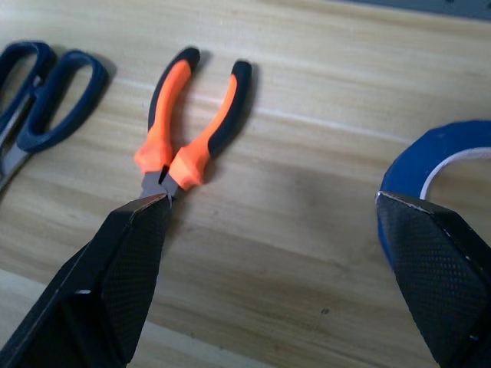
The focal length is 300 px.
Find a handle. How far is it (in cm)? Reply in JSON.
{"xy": [34, 139], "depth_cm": 18.9}
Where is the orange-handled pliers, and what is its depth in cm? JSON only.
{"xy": [169, 176], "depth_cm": 16.8}
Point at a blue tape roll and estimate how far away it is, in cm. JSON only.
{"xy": [449, 143], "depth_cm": 16.8}
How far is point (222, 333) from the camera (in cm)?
15.5
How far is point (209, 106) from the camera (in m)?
0.194
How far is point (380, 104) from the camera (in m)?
0.186
